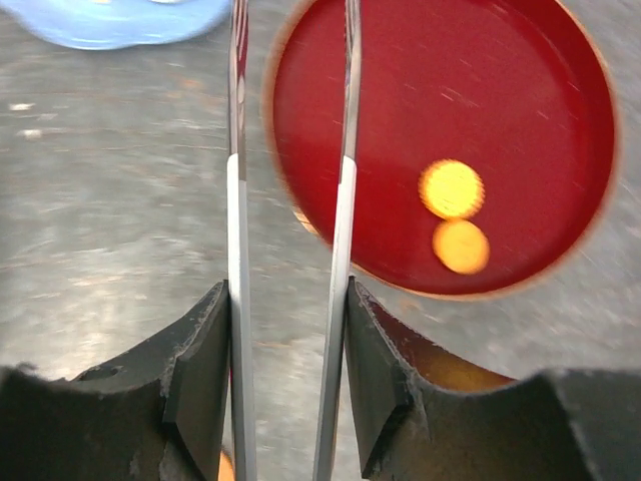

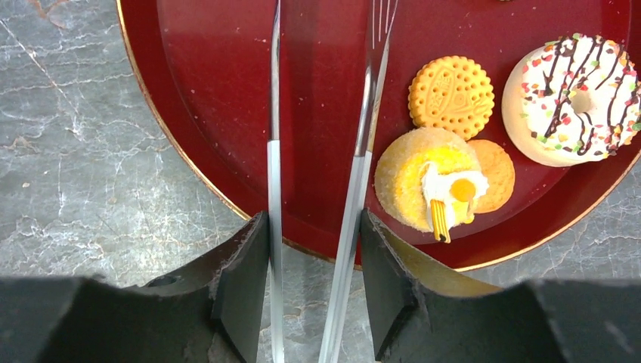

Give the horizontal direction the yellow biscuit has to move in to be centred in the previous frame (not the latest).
left

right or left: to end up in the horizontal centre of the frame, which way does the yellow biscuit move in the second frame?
left

